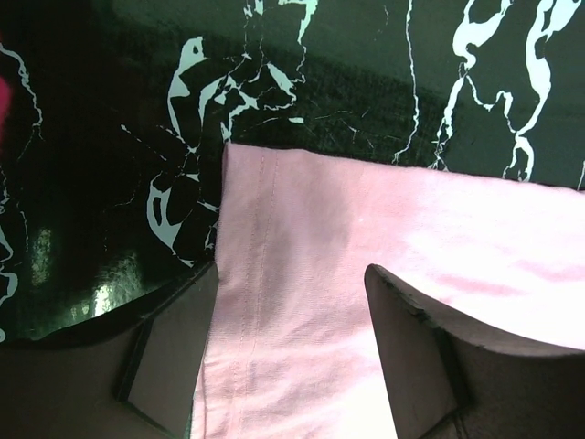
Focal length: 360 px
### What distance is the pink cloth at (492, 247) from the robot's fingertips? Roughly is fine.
Roughly 12 centimeters

